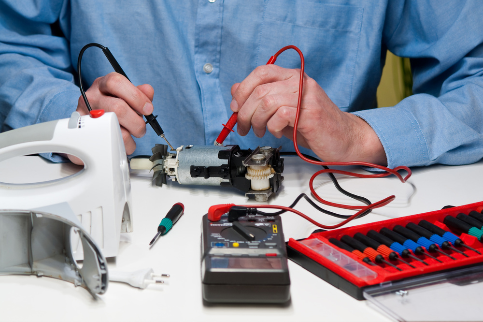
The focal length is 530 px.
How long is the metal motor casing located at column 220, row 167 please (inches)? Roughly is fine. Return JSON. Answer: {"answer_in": 6}
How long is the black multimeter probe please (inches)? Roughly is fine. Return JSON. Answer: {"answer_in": 6}
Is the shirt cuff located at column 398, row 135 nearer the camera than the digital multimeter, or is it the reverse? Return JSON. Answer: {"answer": "digital multimeter"}
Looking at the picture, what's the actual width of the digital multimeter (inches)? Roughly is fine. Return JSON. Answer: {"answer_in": 3}
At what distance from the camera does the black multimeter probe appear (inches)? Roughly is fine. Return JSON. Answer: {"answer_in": 26}
